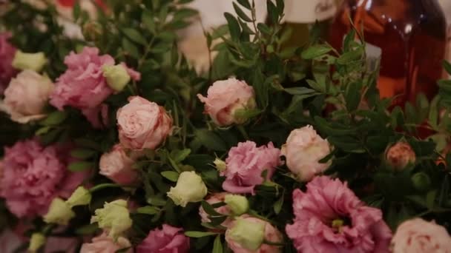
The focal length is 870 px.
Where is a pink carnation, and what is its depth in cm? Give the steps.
Location: (84, 83)
Edge pixels: (75, 107), (97, 48)
Span in the image = √((97 - 75)² + (107 - 48)²) = 63 px
Physical span ≈ 5.5 cm
Distance from the camera = focal length × physical span / span in the image = 870 × 5.5 / 63 = 76.0 cm
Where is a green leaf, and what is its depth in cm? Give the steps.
Location: (198, 234)
Edge pixels: (185, 234), (216, 234)
Span in the image = 216 - 185 = 31 px
Physical span ≈ 2.4 cm
Distance from the camera = focal length × physical span / span in the image = 870 × 2.4 / 31 = 67.4 cm
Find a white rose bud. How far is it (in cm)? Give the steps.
Location: (305, 153)
Edge pixels: (303, 127), (309, 180)
Span in the image = √((309 - 303)² + (180 - 127)²) = 53 px
Physical span ≈ 3.9 cm
Distance from the camera = focal length × physical span / span in the image = 870 × 3.9 / 53 = 64.0 cm
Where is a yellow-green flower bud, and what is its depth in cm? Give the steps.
Location: (113, 217)
Edge pixels: (91, 217), (130, 219)
Span in the image = √((130 - 91)² + (219 - 217)²) = 39 px
Physical span ≈ 3.1 cm
Distance from the camera = focal length × physical span / span in the image = 870 × 3.1 / 39 = 69.2 cm
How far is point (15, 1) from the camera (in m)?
0.942
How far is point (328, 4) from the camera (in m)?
0.867
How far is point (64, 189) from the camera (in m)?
0.845
